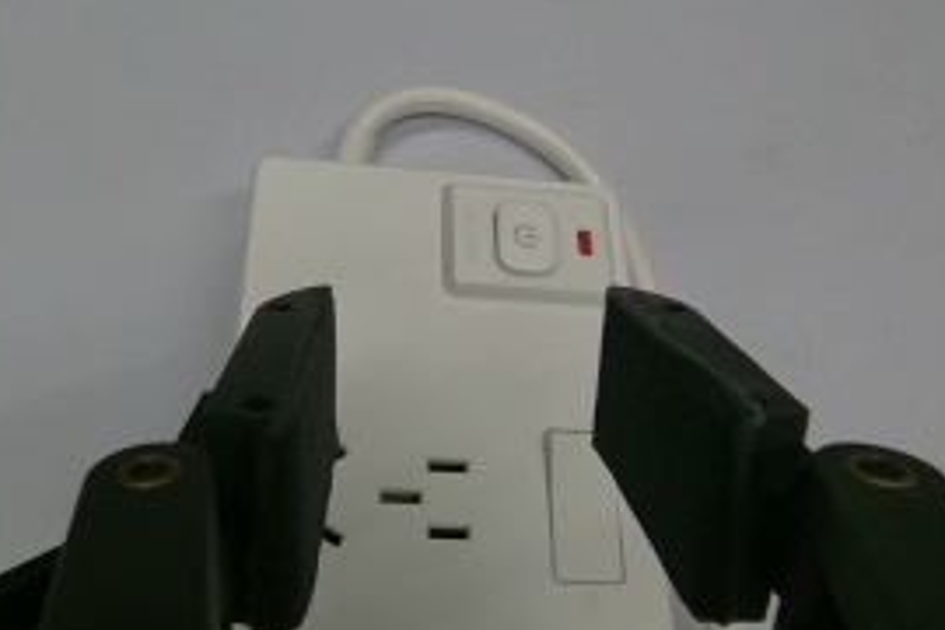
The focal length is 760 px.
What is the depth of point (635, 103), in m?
0.223
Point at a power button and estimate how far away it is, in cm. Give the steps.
Position in the image: (526, 246)
Opposite edges: (495, 239), (554, 239)
Size in the image = 554 - 495 = 59 px
Actual size ~ 1.3 cm
Depth = focal length * actual size / size in the image = 760 * 1.3 / 59 = 16.7 cm
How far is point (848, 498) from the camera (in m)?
0.069
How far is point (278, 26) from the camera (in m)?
0.219
